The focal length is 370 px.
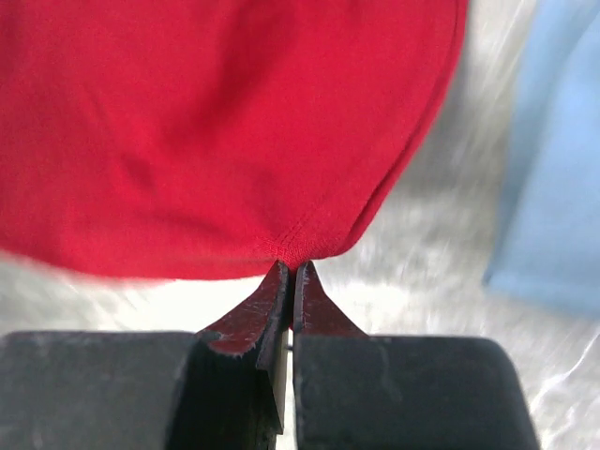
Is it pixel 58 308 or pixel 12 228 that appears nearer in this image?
pixel 12 228

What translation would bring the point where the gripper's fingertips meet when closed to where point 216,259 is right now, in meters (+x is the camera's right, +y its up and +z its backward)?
(-0.052, -0.004, -0.083)

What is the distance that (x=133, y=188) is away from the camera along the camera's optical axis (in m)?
0.252

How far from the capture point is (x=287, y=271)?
12.7 cm

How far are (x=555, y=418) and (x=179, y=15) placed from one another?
424mm

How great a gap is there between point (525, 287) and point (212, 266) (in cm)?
21.7

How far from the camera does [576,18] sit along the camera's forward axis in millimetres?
245

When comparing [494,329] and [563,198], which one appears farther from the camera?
[494,329]

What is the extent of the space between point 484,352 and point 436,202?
288 millimetres

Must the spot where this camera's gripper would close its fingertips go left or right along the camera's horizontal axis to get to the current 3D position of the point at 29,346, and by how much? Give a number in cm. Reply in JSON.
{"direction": "left", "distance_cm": 2.0}

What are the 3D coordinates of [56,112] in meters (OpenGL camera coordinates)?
(-0.190, 0.084, -0.276)

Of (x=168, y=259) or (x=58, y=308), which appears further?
(x=58, y=308)

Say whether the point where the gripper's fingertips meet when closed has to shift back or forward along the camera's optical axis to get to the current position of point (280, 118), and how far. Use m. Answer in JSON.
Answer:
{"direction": "forward", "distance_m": 0.092}

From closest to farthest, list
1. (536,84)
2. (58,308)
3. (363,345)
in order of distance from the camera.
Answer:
1. (363,345)
2. (536,84)
3. (58,308)

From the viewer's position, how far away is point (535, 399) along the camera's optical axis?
0.294 meters

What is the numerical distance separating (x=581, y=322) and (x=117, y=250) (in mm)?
350

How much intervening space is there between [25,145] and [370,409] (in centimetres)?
33.8

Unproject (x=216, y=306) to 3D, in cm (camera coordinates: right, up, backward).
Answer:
(-8.8, -7.9, -35.2)

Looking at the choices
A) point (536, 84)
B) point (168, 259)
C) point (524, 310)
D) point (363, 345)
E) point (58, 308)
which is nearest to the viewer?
point (363, 345)

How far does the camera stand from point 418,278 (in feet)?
1.020

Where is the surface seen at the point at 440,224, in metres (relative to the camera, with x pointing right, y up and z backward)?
(0.110, -0.001, -0.305)

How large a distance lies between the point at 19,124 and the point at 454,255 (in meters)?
0.358

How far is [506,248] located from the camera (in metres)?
0.258

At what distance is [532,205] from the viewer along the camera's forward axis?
0.818ft

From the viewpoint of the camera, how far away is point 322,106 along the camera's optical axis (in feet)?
0.784

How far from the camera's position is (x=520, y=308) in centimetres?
29.4

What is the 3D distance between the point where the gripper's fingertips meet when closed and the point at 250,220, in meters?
0.080
